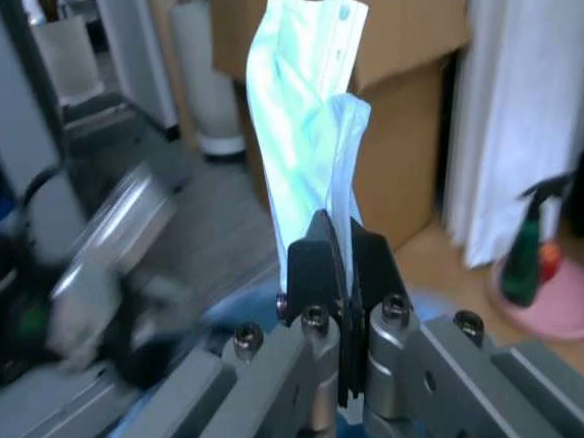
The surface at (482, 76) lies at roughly 719 millimeters from the camera.
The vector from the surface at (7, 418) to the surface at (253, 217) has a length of 724 millimeters.
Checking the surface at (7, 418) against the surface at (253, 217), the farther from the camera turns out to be the surface at (253, 217).
